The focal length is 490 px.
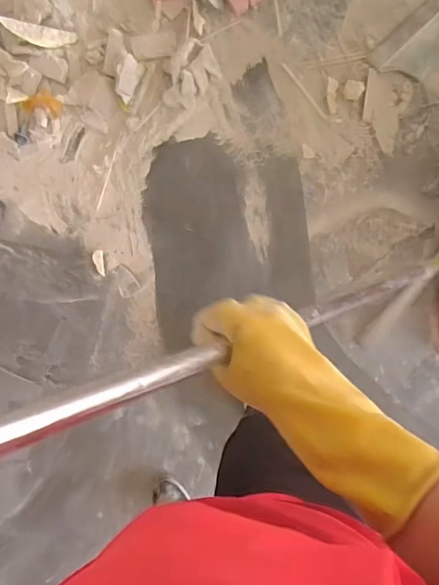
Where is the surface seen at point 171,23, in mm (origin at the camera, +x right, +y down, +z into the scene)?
(-106, -599, 1073)

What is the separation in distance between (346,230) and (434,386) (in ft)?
1.342

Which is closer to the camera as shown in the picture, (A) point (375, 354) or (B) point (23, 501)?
(A) point (375, 354)

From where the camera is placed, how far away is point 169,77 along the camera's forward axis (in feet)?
3.531

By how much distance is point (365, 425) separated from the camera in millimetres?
360

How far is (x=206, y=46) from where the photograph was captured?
1.051m

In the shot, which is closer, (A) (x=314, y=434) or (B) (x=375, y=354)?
(A) (x=314, y=434)

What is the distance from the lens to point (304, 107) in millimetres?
1077

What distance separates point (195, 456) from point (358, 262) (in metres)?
0.608

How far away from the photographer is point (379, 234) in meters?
1.094

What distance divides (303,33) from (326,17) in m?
0.058

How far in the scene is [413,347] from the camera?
1107mm

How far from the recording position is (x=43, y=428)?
0.914 feet

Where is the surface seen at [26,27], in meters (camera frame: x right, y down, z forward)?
(-0.429, -0.588, 1.066)

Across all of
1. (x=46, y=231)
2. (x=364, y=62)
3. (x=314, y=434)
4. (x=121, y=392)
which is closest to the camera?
(x=121, y=392)

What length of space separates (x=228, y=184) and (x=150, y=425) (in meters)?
0.611

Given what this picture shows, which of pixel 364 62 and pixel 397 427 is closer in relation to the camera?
pixel 397 427

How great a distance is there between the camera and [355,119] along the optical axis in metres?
1.066

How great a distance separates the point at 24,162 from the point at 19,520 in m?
0.893

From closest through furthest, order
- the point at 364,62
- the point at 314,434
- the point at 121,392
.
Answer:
the point at 121,392 < the point at 314,434 < the point at 364,62

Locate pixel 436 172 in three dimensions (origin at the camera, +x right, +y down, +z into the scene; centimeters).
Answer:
(47.3, -26.2, 106.4)

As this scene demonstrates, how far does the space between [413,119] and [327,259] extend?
0.354m

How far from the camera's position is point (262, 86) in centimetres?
108.4
